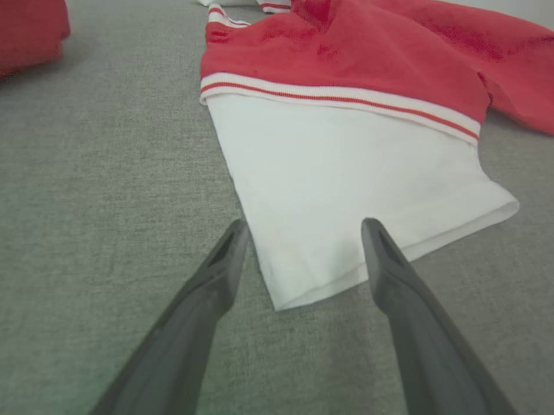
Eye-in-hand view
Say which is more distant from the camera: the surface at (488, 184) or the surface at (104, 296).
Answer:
Comparing the surface at (104, 296) and the surface at (488, 184), the more distant object is the surface at (488, 184).
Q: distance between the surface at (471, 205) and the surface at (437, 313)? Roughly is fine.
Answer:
Between the surface at (471, 205) and the surface at (437, 313), the distance is 10cm.
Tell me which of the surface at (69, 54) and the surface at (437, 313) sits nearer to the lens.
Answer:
For the surface at (69, 54) versus the surface at (437, 313), closer to the camera is the surface at (437, 313).
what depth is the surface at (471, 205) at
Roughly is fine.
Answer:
The photo places the surface at (471, 205) at a depth of 14cm.
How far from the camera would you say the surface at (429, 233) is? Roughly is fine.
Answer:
The surface at (429, 233) sits 13cm from the camera.
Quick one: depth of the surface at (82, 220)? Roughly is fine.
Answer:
The surface at (82, 220) sits 12cm from the camera.
